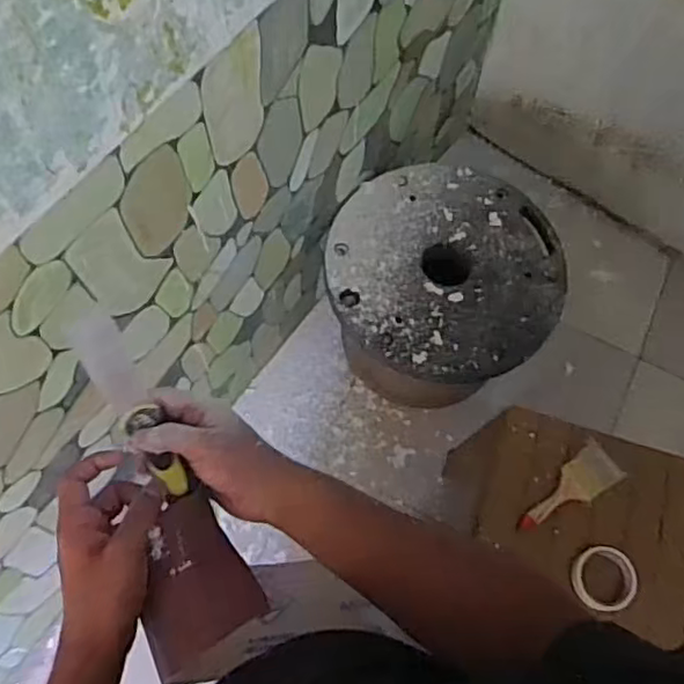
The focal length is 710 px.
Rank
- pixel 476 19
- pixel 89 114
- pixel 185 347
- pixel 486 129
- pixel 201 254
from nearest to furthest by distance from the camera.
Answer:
1. pixel 89 114
2. pixel 201 254
3. pixel 185 347
4. pixel 476 19
5. pixel 486 129

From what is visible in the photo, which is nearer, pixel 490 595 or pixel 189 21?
pixel 490 595

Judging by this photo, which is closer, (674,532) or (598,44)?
(674,532)

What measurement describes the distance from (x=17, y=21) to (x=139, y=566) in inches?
17.25

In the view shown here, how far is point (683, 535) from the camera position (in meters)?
1.16

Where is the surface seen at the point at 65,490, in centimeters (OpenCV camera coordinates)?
(-19.9, 10.7, 51.0)

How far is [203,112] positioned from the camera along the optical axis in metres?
0.87

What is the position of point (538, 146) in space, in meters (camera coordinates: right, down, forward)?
(0.521, -0.518, 1.873)

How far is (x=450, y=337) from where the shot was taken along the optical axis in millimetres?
1375

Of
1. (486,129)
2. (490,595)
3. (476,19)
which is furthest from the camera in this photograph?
(486,129)

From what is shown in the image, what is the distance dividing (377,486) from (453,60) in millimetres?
966

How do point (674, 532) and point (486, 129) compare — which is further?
point (486, 129)

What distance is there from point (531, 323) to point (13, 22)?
3.501 ft

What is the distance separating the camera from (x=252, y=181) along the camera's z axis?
1.09 metres

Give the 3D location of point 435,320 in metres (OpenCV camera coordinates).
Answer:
(0.184, -0.043, 1.392)

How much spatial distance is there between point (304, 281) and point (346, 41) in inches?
23.38

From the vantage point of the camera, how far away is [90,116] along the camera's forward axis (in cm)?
70.7

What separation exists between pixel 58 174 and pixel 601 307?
159.4cm

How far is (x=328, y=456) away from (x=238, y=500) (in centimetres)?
110.7

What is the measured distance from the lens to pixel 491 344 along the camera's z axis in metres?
1.38

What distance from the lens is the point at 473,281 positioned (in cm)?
143.1

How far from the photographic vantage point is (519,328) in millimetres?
1390

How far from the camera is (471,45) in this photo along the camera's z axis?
1.63 meters
